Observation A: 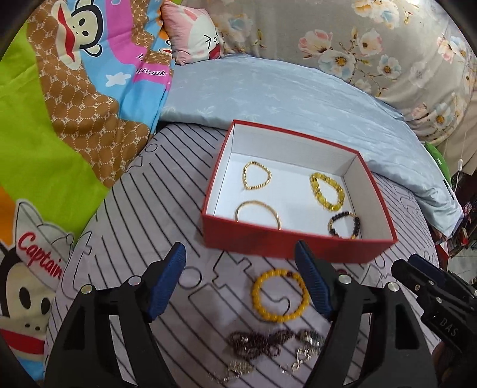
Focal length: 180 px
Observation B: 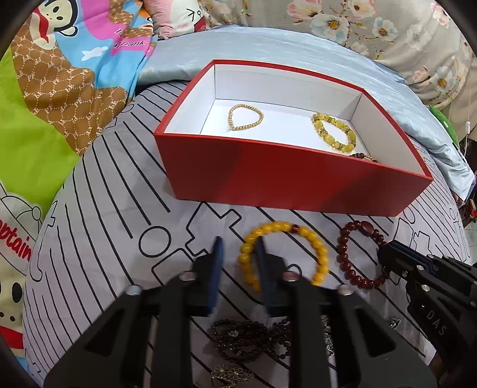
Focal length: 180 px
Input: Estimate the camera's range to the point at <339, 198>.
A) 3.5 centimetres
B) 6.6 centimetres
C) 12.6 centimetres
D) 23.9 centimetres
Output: C
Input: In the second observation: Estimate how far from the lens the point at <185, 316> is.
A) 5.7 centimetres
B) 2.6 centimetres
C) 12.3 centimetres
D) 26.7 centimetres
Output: A
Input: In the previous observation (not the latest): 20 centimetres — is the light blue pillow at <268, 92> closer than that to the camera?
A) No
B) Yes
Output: A
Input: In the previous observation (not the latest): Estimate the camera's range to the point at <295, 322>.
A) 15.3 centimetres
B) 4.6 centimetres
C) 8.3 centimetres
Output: A
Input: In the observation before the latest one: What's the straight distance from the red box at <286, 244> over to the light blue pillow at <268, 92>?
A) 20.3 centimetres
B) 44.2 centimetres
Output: B
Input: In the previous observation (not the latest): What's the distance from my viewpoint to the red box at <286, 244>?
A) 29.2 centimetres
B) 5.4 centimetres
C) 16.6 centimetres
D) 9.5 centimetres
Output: C
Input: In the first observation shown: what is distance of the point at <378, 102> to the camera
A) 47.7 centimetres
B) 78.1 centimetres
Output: B
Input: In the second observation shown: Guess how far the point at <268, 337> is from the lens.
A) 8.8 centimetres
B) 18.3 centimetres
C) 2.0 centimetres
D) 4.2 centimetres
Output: A
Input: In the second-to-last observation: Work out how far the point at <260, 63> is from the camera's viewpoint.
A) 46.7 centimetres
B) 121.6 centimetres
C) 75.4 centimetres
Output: C
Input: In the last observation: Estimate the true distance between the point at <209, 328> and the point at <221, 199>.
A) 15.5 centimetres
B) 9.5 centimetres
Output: B
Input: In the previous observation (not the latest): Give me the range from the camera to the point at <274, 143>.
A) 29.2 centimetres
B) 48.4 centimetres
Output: A
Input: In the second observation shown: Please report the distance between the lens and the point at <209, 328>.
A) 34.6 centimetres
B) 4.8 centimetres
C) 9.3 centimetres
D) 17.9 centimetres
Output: C
